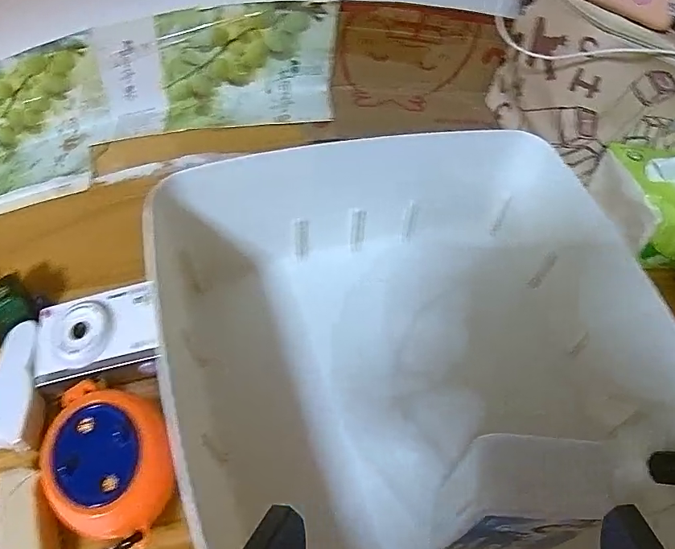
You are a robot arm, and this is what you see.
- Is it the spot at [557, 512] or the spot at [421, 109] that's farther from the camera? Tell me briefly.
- Looks like the spot at [421, 109].
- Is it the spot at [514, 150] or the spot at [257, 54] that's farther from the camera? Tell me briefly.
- Looks like the spot at [257, 54].
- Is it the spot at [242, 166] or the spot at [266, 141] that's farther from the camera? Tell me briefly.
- Looks like the spot at [266, 141].
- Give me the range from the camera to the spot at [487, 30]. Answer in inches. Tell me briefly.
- Somewhere near 17.0 in.
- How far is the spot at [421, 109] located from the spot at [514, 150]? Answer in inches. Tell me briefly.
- Straight line: 7.0 in.
